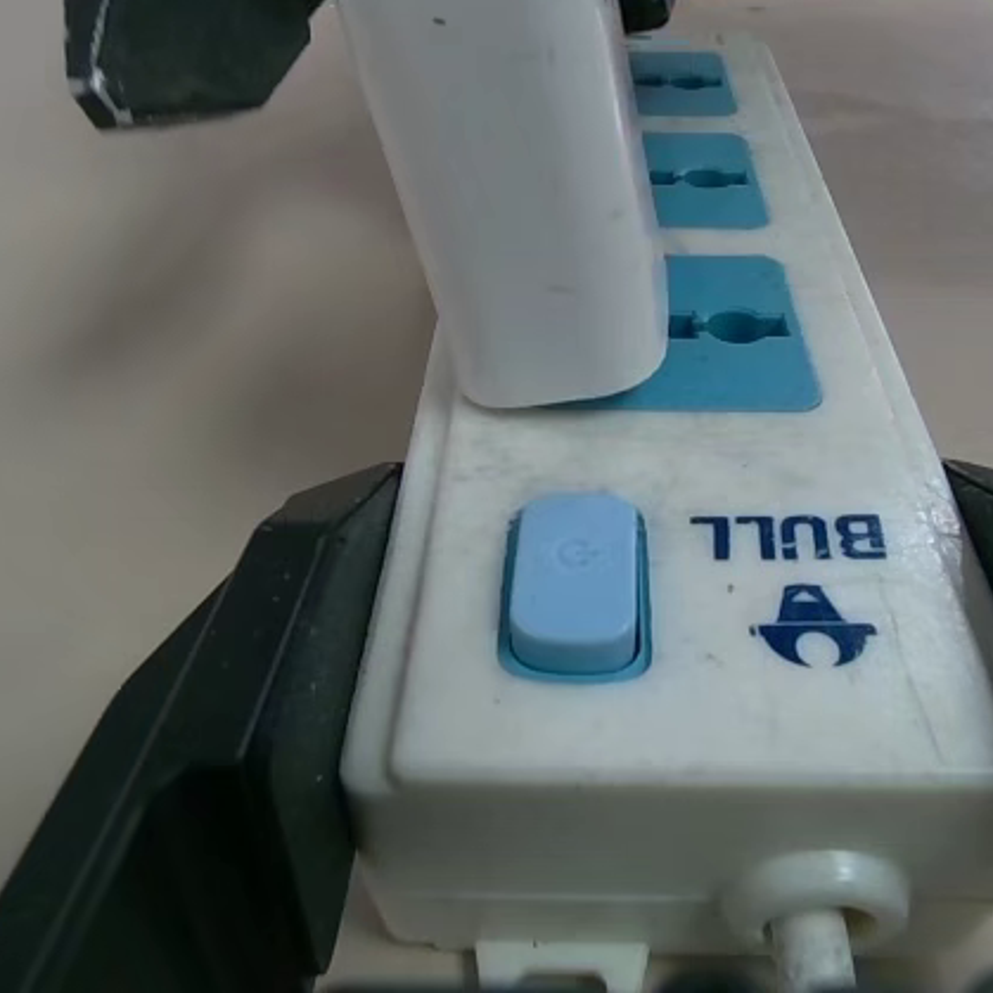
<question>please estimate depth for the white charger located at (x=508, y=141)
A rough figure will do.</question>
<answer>8 cm</answer>
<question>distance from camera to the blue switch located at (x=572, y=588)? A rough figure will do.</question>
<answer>8 cm</answer>
